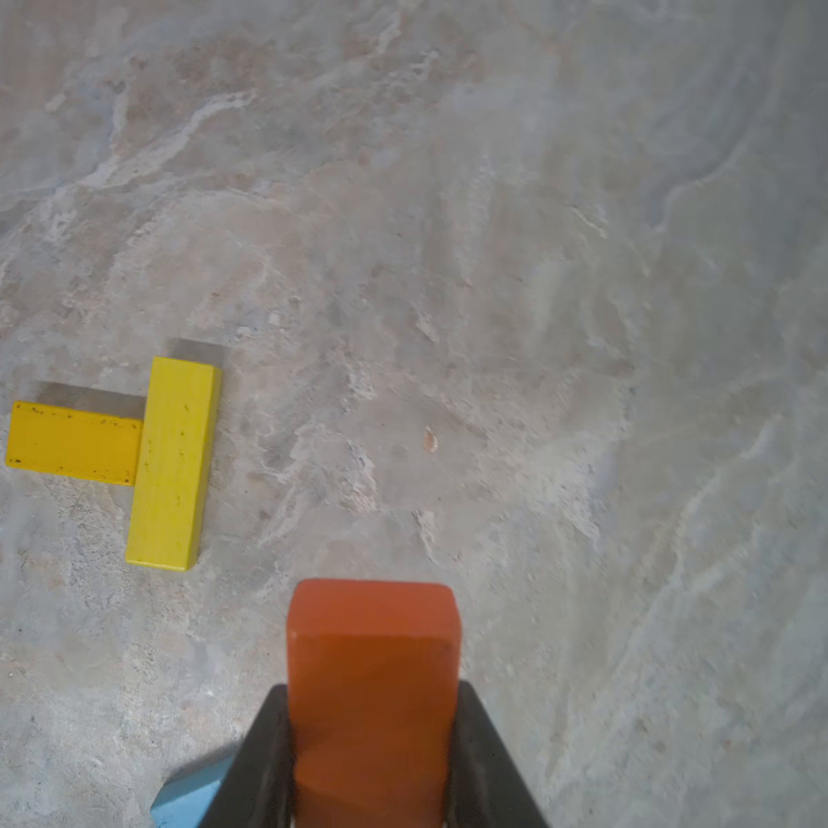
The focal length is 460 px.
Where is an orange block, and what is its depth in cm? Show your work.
Position in the image: (370, 633)
Edges: (288, 703), (456, 703)
Apparent size = 456 − 288 = 168 px
True size ≈ 2.8 cm
Distance = focal length × true size / apparent size = 460 × 2.8 / 168 = 7.7 cm
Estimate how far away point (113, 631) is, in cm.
22.8
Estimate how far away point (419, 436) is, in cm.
22.9
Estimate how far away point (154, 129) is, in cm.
23.2
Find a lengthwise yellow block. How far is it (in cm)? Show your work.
Position in the image: (172, 455)
Edges: (138, 459), (209, 469)
Apparent size = √((209 − 138)² + (469 − 459)²) = 72 px
True size ≈ 3.2 cm
Distance = focal length × true size / apparent size = 460 × 3.2 / 72 = 20.4 cm
